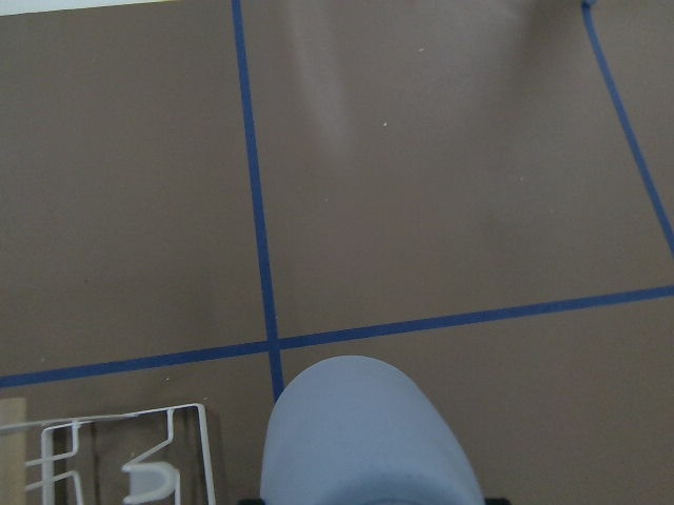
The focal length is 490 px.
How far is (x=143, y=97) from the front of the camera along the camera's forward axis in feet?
1.68

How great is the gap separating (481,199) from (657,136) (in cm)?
22.0

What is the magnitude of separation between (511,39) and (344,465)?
56.0 centimetres

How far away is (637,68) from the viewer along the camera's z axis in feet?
1.84

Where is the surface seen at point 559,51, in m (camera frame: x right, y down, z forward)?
(0.257, -0.235, 0.563)

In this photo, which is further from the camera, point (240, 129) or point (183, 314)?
point (240, 129)

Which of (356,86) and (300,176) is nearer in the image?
(300,176)

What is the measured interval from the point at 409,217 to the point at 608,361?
0.744 ft

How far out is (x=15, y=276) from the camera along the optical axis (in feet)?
1.46

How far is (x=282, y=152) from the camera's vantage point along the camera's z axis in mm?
501

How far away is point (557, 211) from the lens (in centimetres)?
49.6

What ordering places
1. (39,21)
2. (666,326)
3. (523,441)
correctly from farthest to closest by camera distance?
(39,21) > (666,326) > (523,441)

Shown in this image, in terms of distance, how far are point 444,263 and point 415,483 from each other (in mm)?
345

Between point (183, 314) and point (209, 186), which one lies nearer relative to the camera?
point (183, 314)

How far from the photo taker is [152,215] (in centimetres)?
47.0

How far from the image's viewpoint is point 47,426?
40.5 cm

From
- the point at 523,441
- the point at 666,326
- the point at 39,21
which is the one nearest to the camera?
the point at 523,441

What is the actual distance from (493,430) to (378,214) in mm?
224

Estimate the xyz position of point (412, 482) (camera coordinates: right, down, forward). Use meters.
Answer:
(0.022, 0.066, 0.141)

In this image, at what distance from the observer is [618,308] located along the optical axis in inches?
18.36

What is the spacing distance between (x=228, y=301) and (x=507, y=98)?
1.212 feet

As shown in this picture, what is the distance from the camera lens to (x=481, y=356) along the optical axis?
44.5 cm

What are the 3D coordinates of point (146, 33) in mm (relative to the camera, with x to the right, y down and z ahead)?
(-209, -244, 538)
